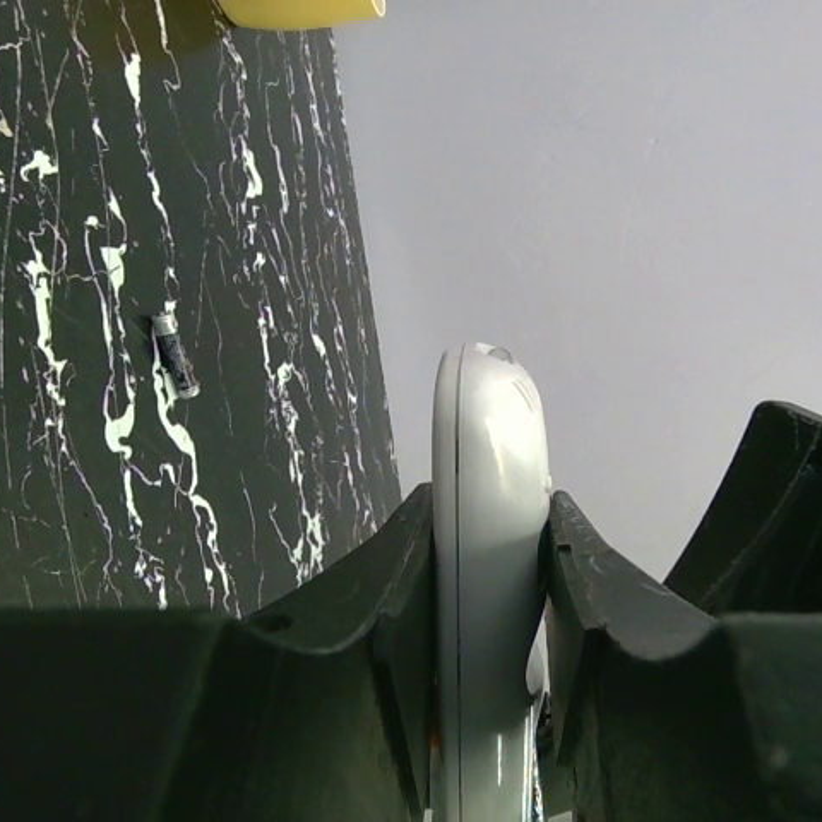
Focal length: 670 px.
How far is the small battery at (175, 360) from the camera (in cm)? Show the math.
True span ≈ 4.4 cm
Edge pixels: (158, 313), (189, 398)
Span in the image = √((189 - 158)² + (398 - 313)²) = 90 px
Depth = focal length × true span / span in the image = 670 × 4.4 / 90 = 32.8 cm
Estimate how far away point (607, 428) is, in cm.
76.3
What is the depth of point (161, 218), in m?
0.340
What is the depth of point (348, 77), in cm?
75.7
